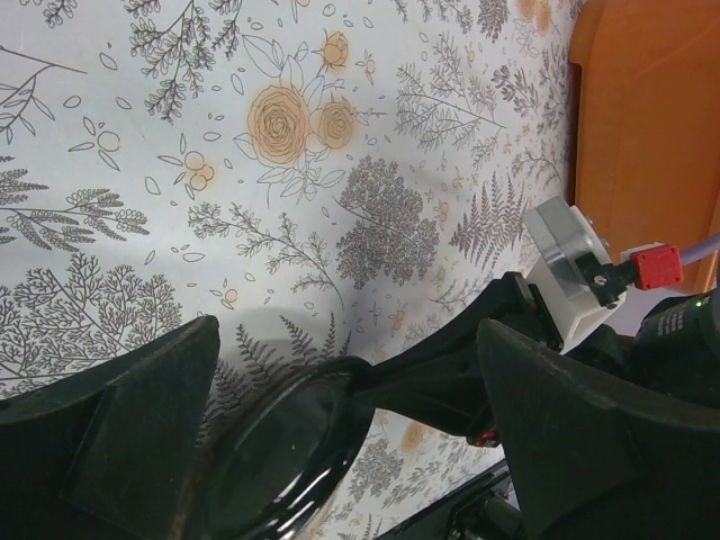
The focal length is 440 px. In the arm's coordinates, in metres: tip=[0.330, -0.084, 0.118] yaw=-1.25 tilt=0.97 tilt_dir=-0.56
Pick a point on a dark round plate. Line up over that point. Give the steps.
Dark round plate: at (281, 460)
Going straight down, the gripper lands at: (192, 265)
Offset right in the image ≈ 0.035 m
Offset up in the image ≈ -0.133 m
Image right, in the arm's axes = (cos(yaw), sin(yaw)) = (cos(-1.25), sin(-1.25)) = (0.315, -0.949)
Image up, in the arm's axes = (-sin(yaw), cos(yaw)) = (0.949, 0.315)
Move = offset right × image right + offset up × image up = 0.035 × (0.315, -0.949) + (-0.133) × (0.949, 0.315) = (-0.115, -0.075) m
Target = tip + move = (0.330, -0.084) + (-0.115, -0.075) = (0.215, -0.159) m
Distance to move = √((-0.115)² + (-0.075)²) = 0.137 m
Already lined up (within 0.02 m)? 0.137 ≥ 0.02, so no
